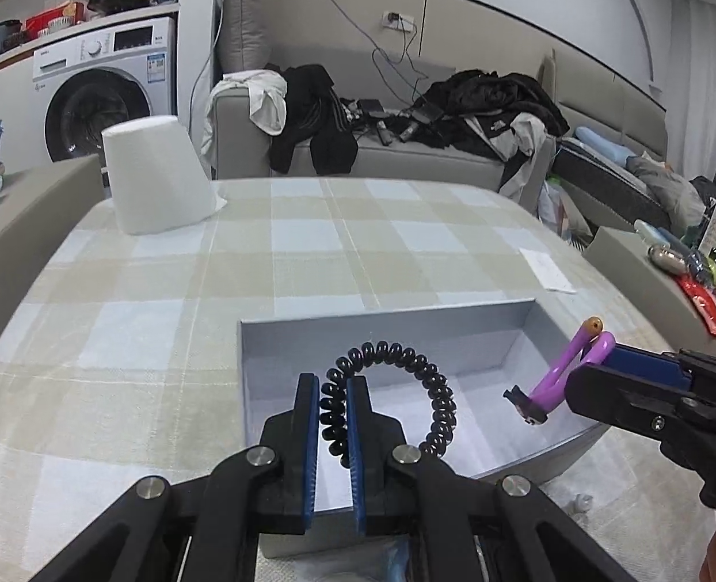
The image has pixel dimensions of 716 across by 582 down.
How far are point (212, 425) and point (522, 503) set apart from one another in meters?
0.172

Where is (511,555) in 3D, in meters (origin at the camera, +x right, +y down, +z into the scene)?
(0.030, 0.049, 0.048)

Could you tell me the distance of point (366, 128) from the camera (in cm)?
121.8

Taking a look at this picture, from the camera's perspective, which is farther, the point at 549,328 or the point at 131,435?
the point at 549,328

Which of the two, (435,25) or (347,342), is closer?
(347,342)

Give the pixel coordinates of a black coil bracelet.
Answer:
[403, 363]

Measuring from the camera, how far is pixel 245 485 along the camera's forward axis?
0.210 ft

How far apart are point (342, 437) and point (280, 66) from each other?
5.503ft

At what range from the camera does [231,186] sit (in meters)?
0.469

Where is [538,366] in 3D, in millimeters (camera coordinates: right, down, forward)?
(119, 48, 207)

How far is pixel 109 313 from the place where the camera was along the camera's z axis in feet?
0.770

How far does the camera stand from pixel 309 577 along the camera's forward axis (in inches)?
4.74

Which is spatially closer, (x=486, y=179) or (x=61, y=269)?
(x=61, y=269)

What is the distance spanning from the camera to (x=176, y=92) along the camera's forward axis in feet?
3.390

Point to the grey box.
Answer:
[385,334]

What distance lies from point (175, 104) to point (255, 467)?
139.6 cm

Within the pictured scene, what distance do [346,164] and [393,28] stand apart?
102.6cm

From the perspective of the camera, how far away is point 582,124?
179.7 cm

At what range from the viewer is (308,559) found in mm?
128
